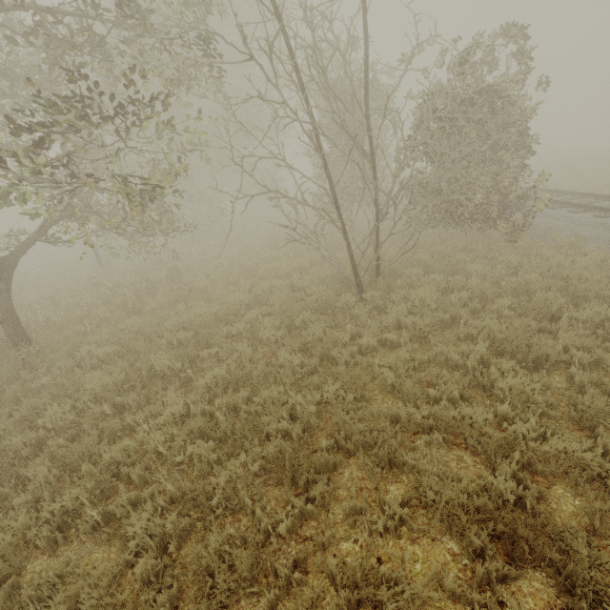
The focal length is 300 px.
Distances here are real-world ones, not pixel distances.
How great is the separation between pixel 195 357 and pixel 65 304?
686 cm

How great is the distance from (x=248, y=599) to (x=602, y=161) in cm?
3229

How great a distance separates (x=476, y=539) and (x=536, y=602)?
0.67 metres

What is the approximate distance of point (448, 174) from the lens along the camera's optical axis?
673cm

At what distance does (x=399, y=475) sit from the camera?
3.89 metres

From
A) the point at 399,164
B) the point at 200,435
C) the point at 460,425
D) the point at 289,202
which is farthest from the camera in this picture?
the point at 289,202

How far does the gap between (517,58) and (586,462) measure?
981 centimetres

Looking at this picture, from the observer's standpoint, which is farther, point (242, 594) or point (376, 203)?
point (376, 203)

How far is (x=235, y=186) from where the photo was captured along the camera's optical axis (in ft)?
70.7

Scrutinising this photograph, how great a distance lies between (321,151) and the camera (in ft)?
20.8

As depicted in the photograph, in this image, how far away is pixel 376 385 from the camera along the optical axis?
17.0 ft

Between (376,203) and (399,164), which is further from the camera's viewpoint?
(376,203)

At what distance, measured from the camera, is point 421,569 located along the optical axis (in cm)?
301

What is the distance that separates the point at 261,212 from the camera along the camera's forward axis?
952 inches

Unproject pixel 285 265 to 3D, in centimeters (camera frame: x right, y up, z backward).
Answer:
(-67, 135, -1043)

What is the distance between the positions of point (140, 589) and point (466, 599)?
3137mm

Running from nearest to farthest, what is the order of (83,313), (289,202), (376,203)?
1. (376,203)
2. (289,202)
3. (83,313)

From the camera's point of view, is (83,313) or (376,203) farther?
(83,313)

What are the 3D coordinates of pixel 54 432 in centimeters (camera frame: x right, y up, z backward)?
(-453, -231, -553)

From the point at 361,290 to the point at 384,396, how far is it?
3.63 metres

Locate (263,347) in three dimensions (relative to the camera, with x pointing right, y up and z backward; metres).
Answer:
(-0.96, -0.99, -7.09)

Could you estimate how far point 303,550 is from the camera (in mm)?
3301

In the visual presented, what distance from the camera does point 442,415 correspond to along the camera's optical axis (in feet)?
15.0
